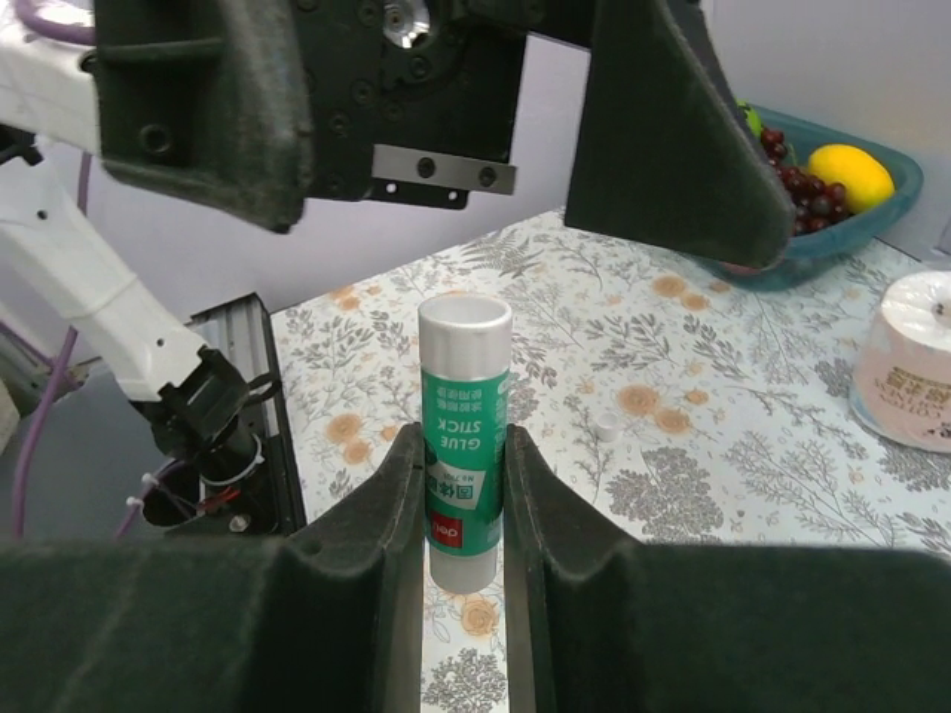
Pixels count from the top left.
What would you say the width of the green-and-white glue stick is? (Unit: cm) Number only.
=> 1.7
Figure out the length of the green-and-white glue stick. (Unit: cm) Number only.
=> 7.1
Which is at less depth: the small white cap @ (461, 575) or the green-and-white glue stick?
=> green-and-white glue stick
